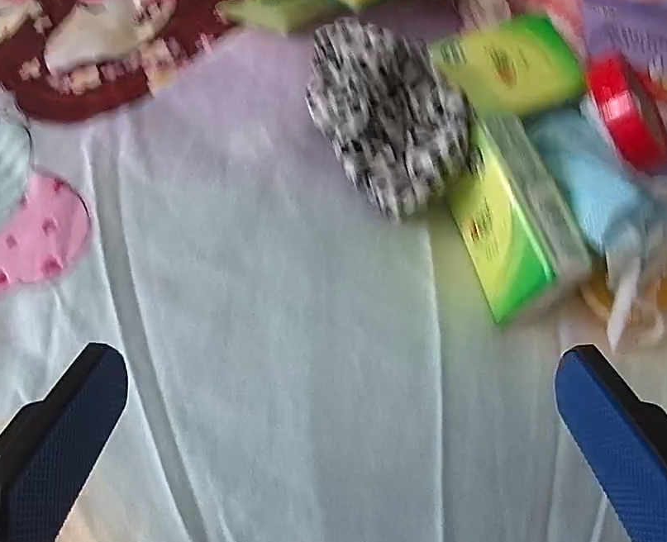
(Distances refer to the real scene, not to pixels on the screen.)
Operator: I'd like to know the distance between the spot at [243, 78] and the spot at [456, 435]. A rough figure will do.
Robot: 19 cm.
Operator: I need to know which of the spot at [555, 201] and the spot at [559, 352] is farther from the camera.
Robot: The spot at [559, 352].
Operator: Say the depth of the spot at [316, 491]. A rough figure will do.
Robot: 17 cm.
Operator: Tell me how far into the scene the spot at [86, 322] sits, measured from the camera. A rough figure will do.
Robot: 19 cm.
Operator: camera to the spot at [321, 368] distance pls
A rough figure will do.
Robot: 18 cm.
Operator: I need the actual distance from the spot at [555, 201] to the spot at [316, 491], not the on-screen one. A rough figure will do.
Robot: 13 cm.
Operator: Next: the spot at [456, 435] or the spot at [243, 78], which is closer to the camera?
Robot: The spot at [456, 435].
